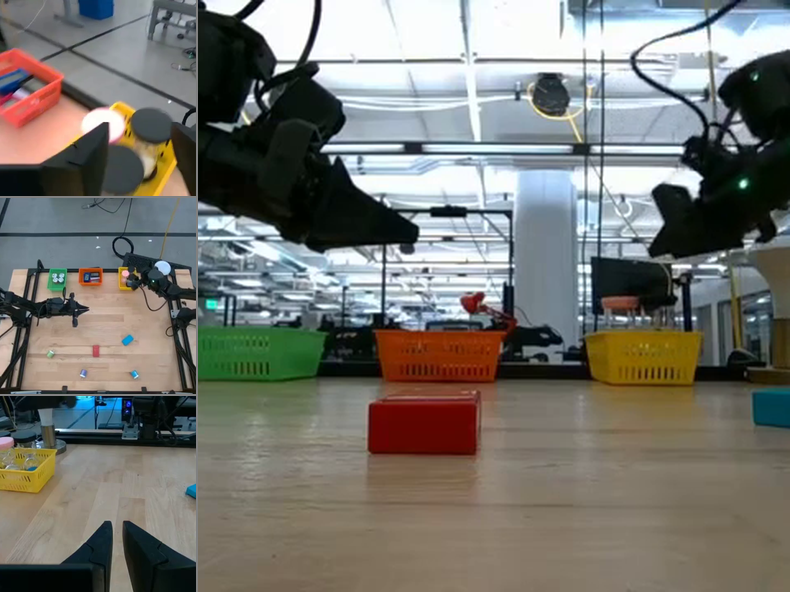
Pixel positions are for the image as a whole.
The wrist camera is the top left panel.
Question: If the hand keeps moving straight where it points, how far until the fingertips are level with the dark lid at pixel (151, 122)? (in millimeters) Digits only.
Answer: 71

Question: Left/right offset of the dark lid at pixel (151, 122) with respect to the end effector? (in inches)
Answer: 0.7 right

